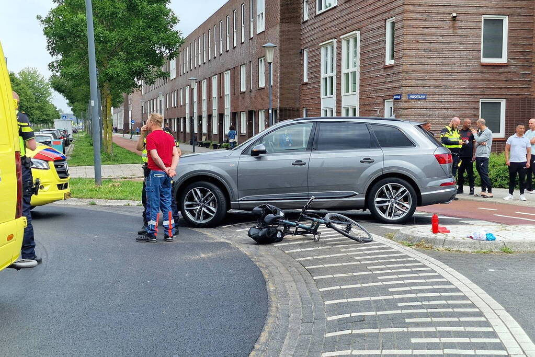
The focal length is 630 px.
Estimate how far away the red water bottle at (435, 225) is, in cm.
855.5
